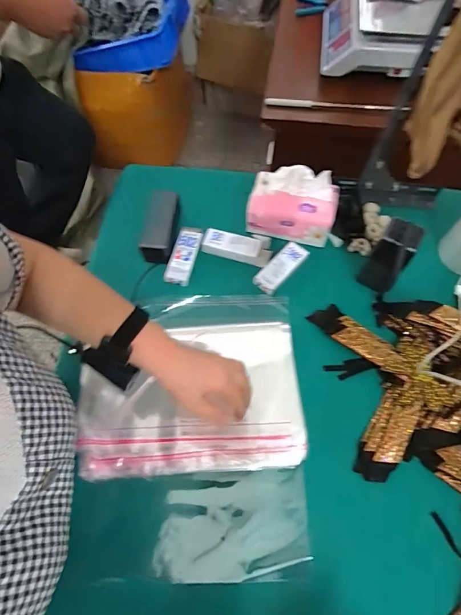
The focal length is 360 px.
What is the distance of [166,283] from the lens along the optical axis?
2.090 ft

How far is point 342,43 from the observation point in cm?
89.0

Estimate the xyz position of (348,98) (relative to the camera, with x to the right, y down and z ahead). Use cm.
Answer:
(28.2, -50.0, 86.3)

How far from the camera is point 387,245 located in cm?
52.4

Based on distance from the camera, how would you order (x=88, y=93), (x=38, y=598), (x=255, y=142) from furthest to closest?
1. (x=255, y=142)
2. (x=88, y=93)
3. (x=38, y=598)

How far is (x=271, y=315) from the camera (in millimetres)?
603

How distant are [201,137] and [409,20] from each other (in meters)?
1.226

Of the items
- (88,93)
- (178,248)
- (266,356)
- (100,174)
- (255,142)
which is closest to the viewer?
(266,356)

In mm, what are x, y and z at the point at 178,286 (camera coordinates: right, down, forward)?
(-92, -37, 633)

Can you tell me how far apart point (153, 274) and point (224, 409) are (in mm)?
309

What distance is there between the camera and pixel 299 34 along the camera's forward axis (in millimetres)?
1013

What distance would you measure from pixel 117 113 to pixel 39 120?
0.580 meters

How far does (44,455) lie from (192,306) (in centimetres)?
37.3

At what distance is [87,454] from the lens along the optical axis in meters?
0.495

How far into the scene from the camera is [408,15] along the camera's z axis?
0.899m

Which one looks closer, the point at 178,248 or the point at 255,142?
the point at 178,248

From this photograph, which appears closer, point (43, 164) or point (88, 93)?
point (43, 164)

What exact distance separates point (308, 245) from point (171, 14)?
1338 mm

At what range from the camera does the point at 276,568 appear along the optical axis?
460mm

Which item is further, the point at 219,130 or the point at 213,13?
the point at 219,130

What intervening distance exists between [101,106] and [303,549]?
1.645 meters

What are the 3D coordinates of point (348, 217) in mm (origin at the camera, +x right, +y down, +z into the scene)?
(216, -166, 660)

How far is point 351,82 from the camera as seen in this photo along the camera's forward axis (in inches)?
34.40
